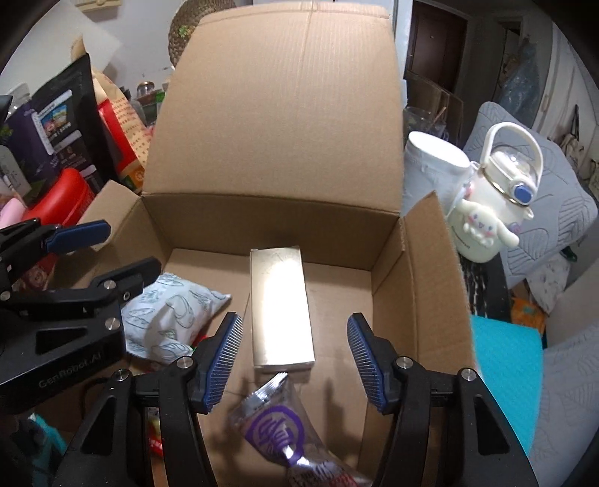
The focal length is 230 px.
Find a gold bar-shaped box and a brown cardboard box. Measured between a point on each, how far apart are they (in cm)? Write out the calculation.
Gold bar-shaped box: pixel (281, 330), depth ≈ 16.1 cm
Brown cardboard box: pixel (277, 142), depth ≈ 16.2 cm
Difference in the image plane ≈ 14.1 cm
Depth difference = 16.2 − 16.1 = 0.1 cm
Distance = √(difference in the image plane² + depth difference²) = √(14.1² + 0.1²) = 14.1 cm
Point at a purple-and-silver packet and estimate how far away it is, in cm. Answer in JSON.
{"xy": [271, 418], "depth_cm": 12.9}
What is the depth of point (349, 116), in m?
0.153
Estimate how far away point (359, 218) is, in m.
0.172
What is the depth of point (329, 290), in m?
0.219
